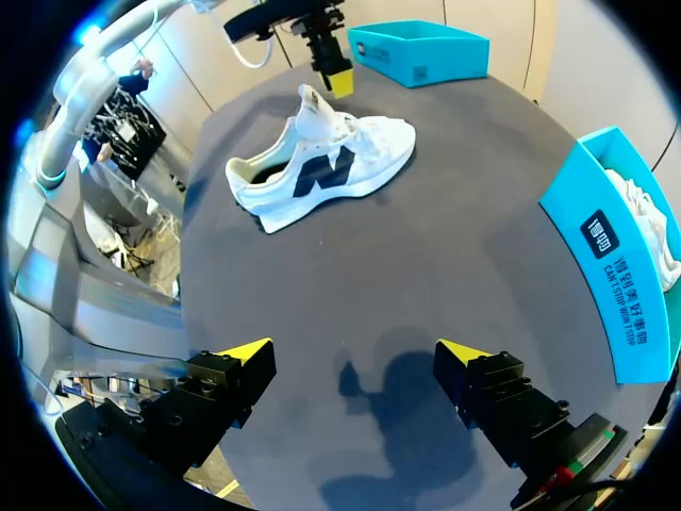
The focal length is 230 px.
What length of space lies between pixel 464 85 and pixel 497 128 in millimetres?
208

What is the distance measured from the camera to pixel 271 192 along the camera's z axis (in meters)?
0.267

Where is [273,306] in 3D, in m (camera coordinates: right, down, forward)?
(-0.113, 0.061, 0.291)

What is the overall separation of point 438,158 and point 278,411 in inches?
17.80

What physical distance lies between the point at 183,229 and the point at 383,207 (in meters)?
0.450

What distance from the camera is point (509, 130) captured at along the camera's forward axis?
1.063 ft

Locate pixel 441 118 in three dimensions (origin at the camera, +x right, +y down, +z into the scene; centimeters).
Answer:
(17.3, -28.9, 36.2)

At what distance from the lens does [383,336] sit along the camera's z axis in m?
0.250

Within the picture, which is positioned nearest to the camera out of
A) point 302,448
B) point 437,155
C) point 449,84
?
point 302,448

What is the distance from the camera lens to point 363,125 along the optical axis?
0.863 ft

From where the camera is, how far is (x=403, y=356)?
237mm

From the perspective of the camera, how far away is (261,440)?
22.2 centimetres

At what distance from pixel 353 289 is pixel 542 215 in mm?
313

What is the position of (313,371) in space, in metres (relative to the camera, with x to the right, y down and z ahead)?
(-0.052, 0.135, 0.250)

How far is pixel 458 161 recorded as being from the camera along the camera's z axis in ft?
1.038

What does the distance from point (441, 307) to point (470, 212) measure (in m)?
0.142

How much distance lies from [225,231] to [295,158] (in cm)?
21.8

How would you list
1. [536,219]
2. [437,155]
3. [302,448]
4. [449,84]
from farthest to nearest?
[449,84] → [437,155] → [536,219] → [302,448]

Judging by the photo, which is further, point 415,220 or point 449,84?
point 449,84

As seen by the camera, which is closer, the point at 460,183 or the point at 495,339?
the point at 495,339

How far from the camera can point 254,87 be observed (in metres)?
0.658

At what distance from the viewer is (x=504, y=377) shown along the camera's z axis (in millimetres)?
67

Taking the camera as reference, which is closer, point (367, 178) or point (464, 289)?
point (464, 289)
